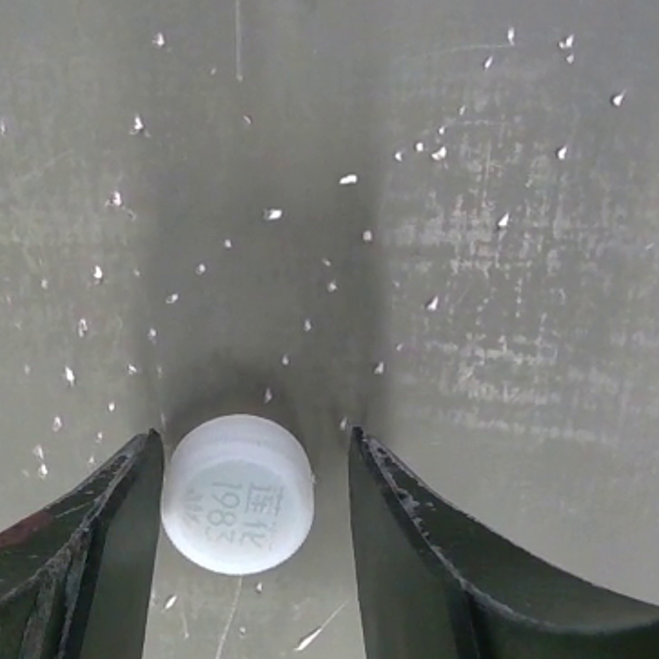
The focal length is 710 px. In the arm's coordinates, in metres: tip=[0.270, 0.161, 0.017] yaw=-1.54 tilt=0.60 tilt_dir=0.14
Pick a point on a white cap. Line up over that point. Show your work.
White cap: at (236, 481)
Spot straight below the gripper: (257, 449)
Error right in the picture ~ -0.002 m
Error up in the picture ~ 0.000 m
Picture right, in the arm's axes = (cos(yaw), sin(yaw)) = (cos(-1.54), sin(-1.54)) = (0.031, -1.000)
Picture up, in the arm's axes = (-sin(yaw), cos(yaw)) = (1.000, 0.031)
Move = error right * picture right + error up * picture up = -0.002 * (0.031, -1.000) + 0.000 * (1.000, 0.031) = (0.000, 0.002) m
Target = tip + move = (0.270, 0.161) + (0.000, 0.002) = (0.270, 0.163) m
Length of the move = sqrt(0.000**2 + 0.002**2) = 0.002 m
Lined up already (within 0.02 m)? 0.002 < 0.02, so yes
